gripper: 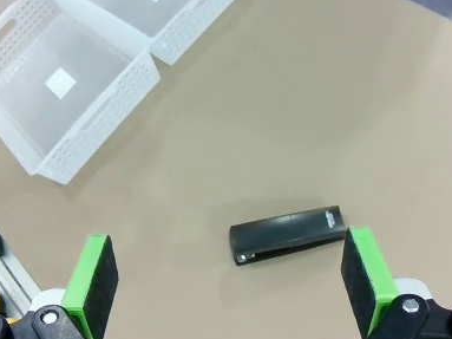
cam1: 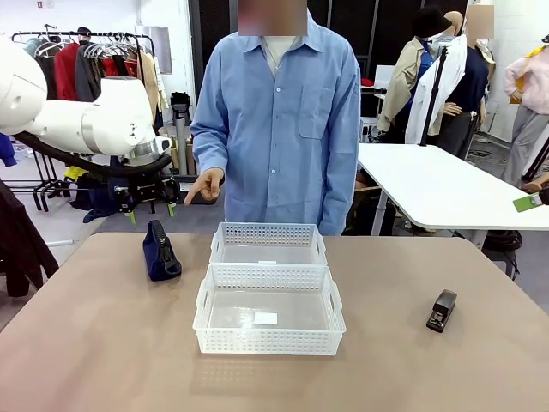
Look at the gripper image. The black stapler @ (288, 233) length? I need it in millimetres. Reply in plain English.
The longest visible dimension of the black stapler @ (288, 233) is 114 mm.
